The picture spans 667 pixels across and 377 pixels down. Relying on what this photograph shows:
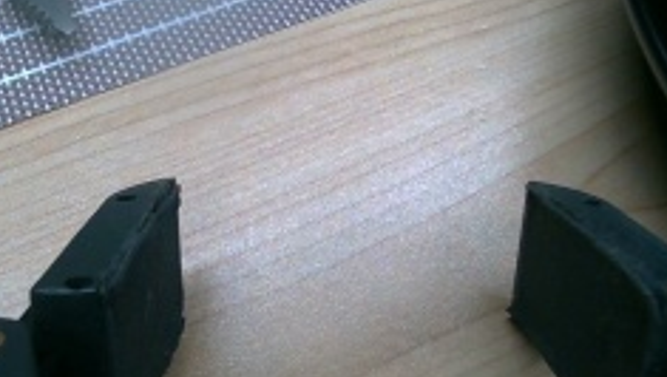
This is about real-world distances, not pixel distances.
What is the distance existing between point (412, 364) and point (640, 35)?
0.07m

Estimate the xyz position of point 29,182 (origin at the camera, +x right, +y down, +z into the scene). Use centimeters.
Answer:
(-5.9, -0.1, 11.5)

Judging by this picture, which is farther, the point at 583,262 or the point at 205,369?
the point at 205,369

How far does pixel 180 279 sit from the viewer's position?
0.10 meters

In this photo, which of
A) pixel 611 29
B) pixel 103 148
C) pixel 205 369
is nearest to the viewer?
pixel 205 369

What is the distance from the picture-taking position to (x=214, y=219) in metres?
0.11

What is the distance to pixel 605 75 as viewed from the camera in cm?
13.8

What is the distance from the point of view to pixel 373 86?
0.13 m

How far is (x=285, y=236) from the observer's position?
0.11 m

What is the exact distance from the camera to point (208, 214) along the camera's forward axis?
11.4 cm

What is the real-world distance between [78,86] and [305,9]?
54 mm

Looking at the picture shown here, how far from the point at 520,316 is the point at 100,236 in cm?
6.9

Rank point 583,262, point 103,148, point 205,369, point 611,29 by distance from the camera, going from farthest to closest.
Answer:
1. point 611,29
2. point 103,148
3. point 205,369
4. point 583,262

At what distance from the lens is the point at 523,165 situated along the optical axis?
0.409 ft

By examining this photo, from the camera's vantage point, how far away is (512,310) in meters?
0.11

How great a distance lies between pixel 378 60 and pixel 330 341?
0.208 ft

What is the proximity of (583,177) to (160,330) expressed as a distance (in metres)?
0.09

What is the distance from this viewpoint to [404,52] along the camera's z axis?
0.14m

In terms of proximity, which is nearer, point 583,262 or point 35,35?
point 583,262

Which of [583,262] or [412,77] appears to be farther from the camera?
[412,77]

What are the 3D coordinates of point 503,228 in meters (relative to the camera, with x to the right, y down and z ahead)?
(0.031, 0.007, 0.117)

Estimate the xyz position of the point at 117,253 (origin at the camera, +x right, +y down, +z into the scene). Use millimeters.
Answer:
(-26, 8, 72)
